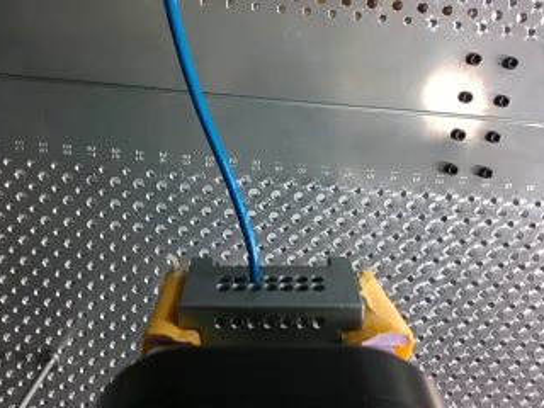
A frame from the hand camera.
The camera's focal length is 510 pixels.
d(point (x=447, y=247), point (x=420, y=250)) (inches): 1.0
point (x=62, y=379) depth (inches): 19.4
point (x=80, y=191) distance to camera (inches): 17.4
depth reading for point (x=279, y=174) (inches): 17.4
